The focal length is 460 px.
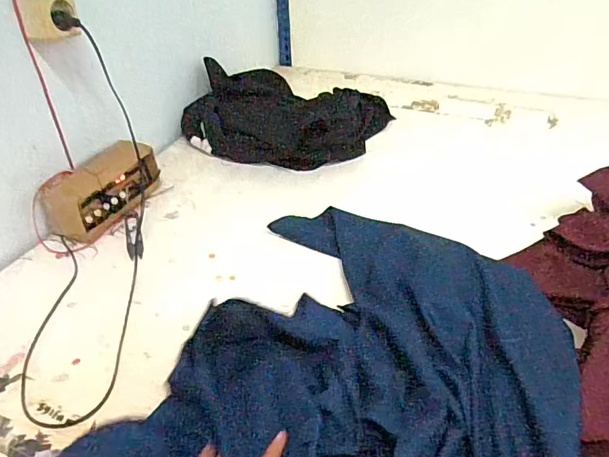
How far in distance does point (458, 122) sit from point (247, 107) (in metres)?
0.45

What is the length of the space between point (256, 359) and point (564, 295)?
372mm

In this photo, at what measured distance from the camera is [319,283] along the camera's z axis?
60.8 centimetres

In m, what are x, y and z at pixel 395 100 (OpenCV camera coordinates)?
(0.215, -0.301, 1.079)

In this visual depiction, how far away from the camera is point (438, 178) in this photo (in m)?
0.83

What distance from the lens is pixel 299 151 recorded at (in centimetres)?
88.3

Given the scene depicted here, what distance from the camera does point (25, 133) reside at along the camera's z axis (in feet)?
2.09

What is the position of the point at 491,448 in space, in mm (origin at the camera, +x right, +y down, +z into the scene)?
(168, 197, 410)

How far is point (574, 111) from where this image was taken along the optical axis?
99.7cm

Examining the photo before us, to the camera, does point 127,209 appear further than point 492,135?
No

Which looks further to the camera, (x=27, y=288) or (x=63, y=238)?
(x=63, y=238)

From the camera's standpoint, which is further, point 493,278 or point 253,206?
point 253,206

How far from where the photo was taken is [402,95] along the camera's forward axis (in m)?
1.10

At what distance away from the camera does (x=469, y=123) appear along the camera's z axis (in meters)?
0.99

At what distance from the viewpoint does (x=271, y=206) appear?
2.490 ft

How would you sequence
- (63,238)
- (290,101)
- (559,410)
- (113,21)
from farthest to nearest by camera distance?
1. (290,101)
2. (113,21)
3. (63,238)
4. (559,410)

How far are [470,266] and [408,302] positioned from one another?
103mm

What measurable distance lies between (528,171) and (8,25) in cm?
83.6

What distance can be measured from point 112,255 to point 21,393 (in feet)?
0.73

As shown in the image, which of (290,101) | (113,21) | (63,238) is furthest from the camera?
(290,101)

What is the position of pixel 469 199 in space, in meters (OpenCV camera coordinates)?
(0.280, -0.050, 0.780)

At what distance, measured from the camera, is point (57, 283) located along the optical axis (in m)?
0.61

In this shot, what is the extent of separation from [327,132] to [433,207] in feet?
0.89
